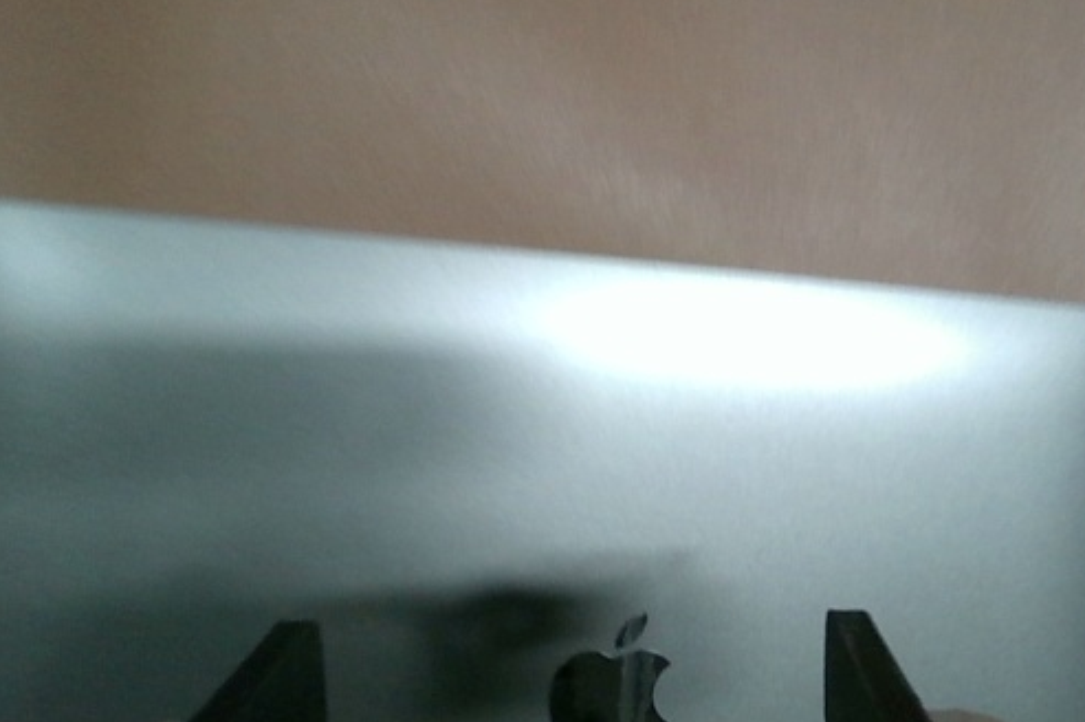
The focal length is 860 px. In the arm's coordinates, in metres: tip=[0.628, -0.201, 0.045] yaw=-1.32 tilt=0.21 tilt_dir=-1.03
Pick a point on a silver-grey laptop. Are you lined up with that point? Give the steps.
Silver-grey laptop: at (489, 461)
Spot straight below the gripper: (554, 561)
Error right in the image ≈ -0.015 m
Error up in the image ≈ 0.026 m
Image right, in the arm's axes = (cos(yaw), sin(yaw)) = (cos(-1.32), sin(-1.32)) = (0.248, -0.969)
Image up, in the arm's axes = (-sin(yaw), cos(yaw)) = (0.969, 0.248)
Move = error right · image right + error up · image up = -0.015 · (0.248, -0.969) + 0.026 · (0.969, 0.248) = (0.021, 0.021) m
Goal = tip + move = (0.628, -0.201) + (0.021, 0.021) = (0.649, -0.180) m
Length of the move = √(0.021² + 0.021²) = 0.030 m
Lined up (within 0.02 m)? 0.030 ≥ 0.02, so no
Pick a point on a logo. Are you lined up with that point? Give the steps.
Logo: at (608, 718)
Spot straight below the gripper: (554, 561)
Error right in the image ≈ 0.012 m
Error up in the image ≈ -0.039 m
Image right, in the arm's axes = (cos(yaw), sin(yaw)) = (cos(-1.32), sin(-1.32)) = (0.248, -0.969)
Image up, in the arm's axes = (-sin(yaw), cos(yaw)) = (0.969, 0.248)
Move = error right · image right + error up · image up = 0.012 · (0.248, -0.969) + (-0.039) · (0.969, 0.248) = (-0.035, -0.021) m
Goal = tip + move = (0.628, -0.201) + (-0.035, -0.021) = (0.593, -0.222) m
Length of the move = √((-0.035)² + (-0.021)²) = 0.041 m
Lined up (within 0.02 m)? 0.041 ≥ 0.02, so no
